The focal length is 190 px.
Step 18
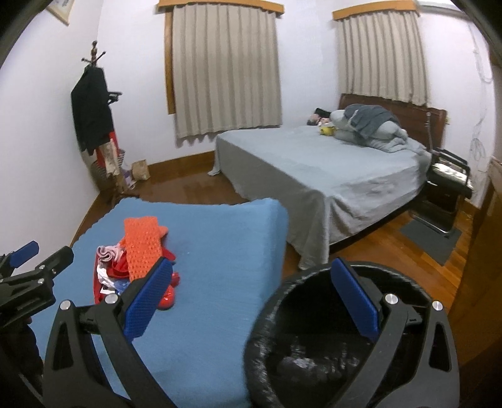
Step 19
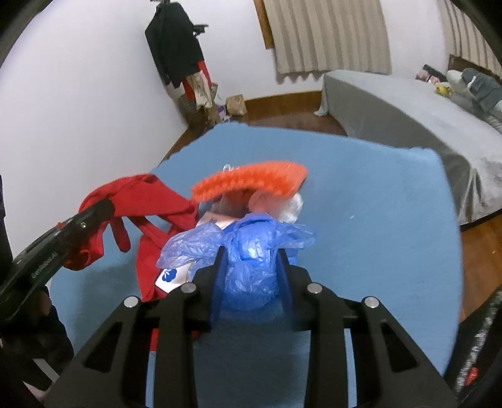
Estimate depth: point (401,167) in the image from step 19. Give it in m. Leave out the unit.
0.25
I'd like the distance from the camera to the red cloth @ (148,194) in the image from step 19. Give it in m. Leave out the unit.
0.15
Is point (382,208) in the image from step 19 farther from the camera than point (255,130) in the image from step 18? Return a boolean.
False
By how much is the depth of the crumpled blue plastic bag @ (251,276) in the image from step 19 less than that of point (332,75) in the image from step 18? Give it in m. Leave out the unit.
2.24
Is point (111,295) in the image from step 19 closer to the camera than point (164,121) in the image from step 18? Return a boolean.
True
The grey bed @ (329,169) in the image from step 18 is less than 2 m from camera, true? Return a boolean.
True
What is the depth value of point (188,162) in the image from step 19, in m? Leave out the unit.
0.41
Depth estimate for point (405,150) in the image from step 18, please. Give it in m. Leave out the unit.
1.30
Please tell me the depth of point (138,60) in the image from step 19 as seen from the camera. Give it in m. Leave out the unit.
0.90
